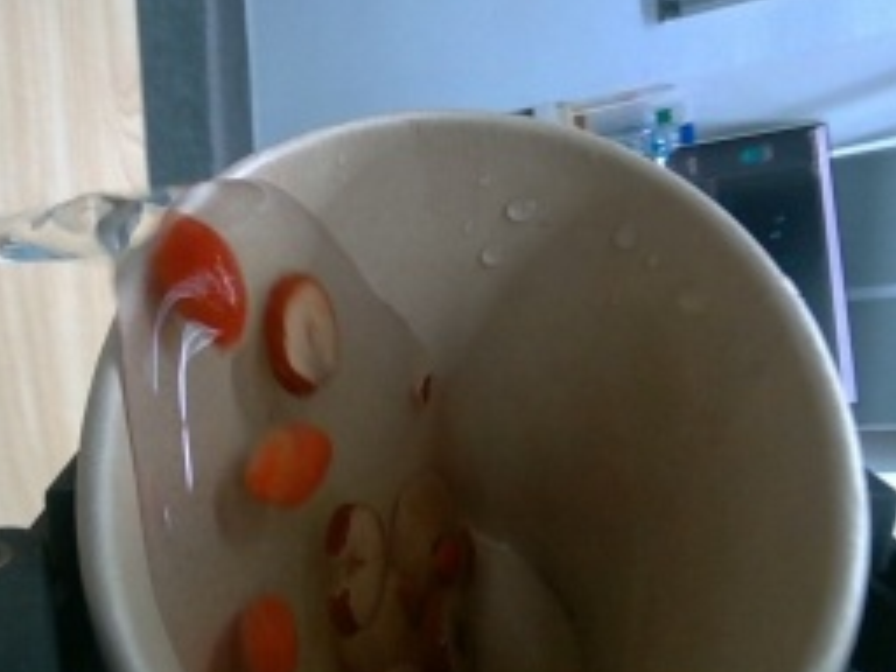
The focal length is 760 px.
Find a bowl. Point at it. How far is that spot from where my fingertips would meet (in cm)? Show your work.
Where the fingertips would meet: at (429, 404), depth: about 11.2 cm
Bowl: at (575, 316), depth: about 11.5 cm
Ahead = object depth - fingertip depth = 11.5 - 11.2 = 0.3 cm
Right of the fingertips: about 2.2 cm
Down from the fingertips: about -1.3 cm
Distance = sqrt(ahead^2 + right^2 + down^2) = sqrt(0.3^2 + 2.2^2 + (-1.3)^2) = 2.6 cm
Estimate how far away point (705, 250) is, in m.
0.090
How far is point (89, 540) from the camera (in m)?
0.067
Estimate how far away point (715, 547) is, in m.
0.089
